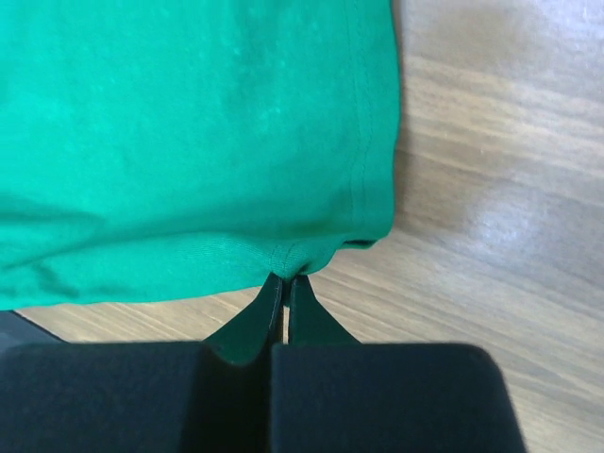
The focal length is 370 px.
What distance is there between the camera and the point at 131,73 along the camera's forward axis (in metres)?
0.202

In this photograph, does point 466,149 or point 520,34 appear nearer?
point 520,34

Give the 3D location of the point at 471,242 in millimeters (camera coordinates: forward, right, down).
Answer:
(170, 77, 6)

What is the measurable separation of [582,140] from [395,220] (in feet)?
0.260

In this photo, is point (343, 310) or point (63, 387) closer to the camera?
point (63, 387)

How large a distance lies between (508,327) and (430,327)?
0.121 feet

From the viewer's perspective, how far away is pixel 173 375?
3.3 cm

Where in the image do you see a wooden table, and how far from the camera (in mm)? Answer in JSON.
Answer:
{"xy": [500, 189], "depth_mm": 156}

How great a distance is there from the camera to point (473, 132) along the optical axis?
151mm

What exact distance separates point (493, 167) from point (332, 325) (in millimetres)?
108

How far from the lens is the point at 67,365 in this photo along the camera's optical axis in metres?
0.033

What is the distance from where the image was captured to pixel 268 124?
18.2 cm

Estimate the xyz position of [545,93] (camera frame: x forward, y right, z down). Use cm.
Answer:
(13.7, 9.0, -5.0)

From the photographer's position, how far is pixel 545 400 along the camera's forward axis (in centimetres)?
18.7

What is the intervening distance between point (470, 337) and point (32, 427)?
19.7 centimetres

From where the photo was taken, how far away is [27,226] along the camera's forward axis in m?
0.277

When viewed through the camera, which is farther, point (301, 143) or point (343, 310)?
point (343, 310)

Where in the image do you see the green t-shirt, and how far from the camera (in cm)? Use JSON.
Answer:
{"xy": [190, 132], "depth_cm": 20.2}

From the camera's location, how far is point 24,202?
282 millimetres
